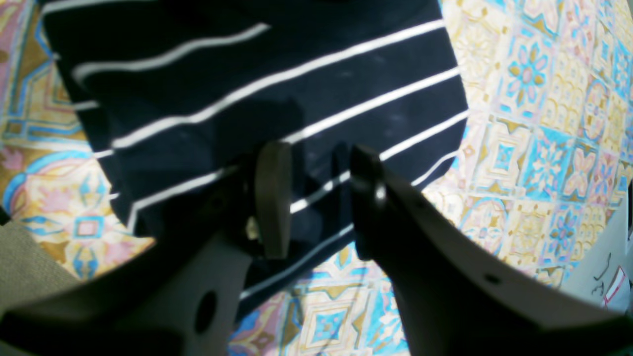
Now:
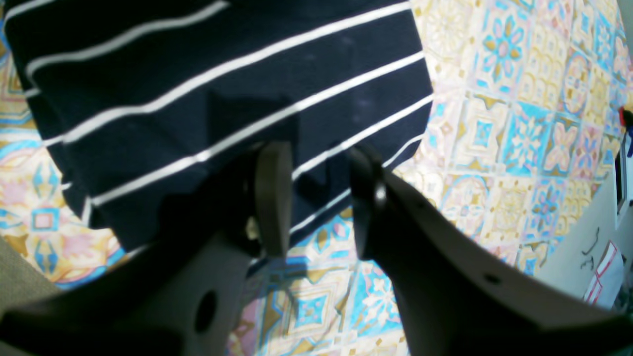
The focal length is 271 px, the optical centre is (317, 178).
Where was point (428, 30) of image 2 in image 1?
[456, 56]
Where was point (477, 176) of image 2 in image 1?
[497, 199]
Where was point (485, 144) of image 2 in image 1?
[506, 167]
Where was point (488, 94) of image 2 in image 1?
[511, 119]
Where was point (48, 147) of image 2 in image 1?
[99, 159]
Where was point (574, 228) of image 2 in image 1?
[588, 254]
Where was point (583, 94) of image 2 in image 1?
[602, 121]
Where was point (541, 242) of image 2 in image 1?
[557, 267]
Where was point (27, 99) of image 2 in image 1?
[78, 111]
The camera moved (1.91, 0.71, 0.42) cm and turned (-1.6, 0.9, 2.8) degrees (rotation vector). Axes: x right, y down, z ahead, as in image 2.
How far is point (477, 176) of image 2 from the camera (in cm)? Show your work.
Same point in image 1: (497, 199)
Lens distortion: small
Without the rotation = (497, 199) rotated by (1.6, -0.9, -2.8) degrees = (491, 183)
Shift in x = 491 - 477 = 14 px
Pixels from centre = 491 - 317 = 174 px
Depth = (focal length × move right - pixels from centre × move ahead) / shift = (271 × 1.91 - 174 × 0.42) / 14 = (517.61 - 73.08) / 14 = 444.53 / 14 = 31.8 cm
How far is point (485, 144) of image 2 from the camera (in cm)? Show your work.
Same point in image 1: (506, 167)
Lens distortion: small
Without the rotation = (506, 167) rotated by (1.6, -0.9, -2.8) degrees = (499, 151)
Shift in x = 499 - 485 = 14 px
Pixels from centre = 499 - 317 = 182 px
Depth = (focal length × move right - pixels from centre × move ahead) / shift = (271 × 1.91 - 182 × 0.42) / 14 = (517.61 - 76.44) / 14 = 441.17 / 14 = 31.5 cm
